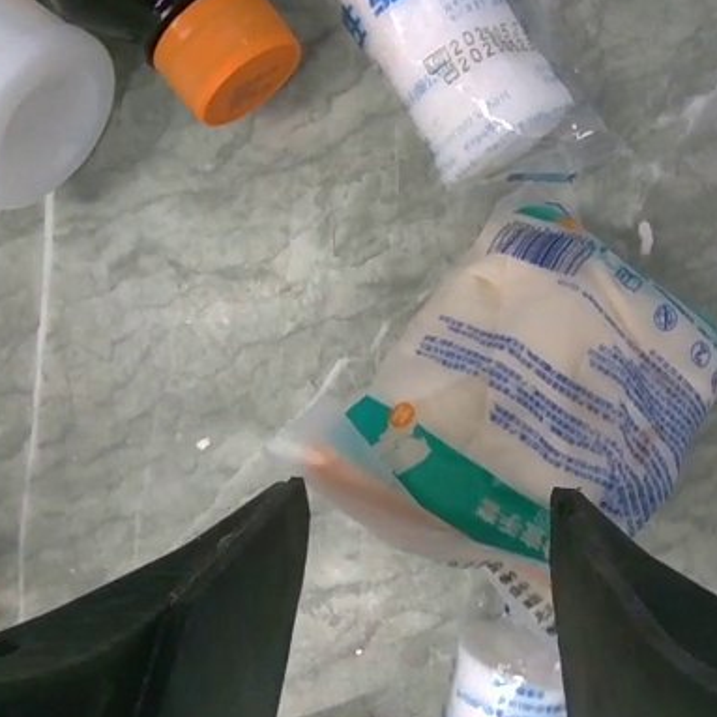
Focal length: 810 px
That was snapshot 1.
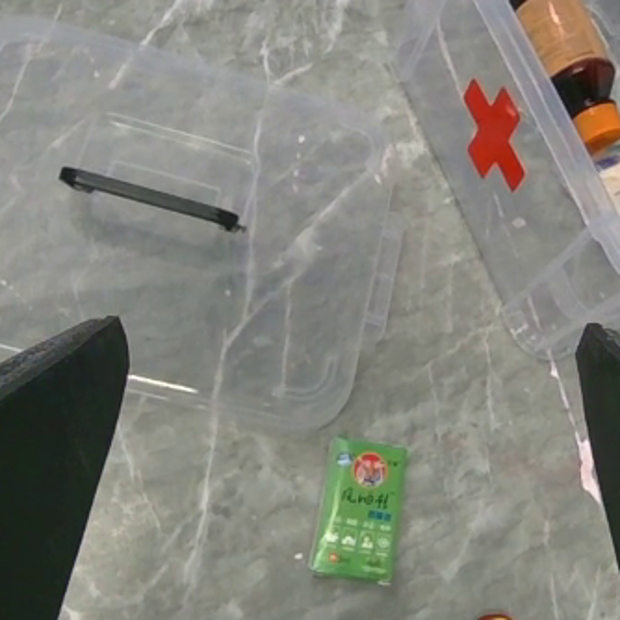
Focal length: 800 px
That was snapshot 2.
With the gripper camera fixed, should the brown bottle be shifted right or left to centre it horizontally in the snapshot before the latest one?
Right.
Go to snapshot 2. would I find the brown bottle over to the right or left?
Right.
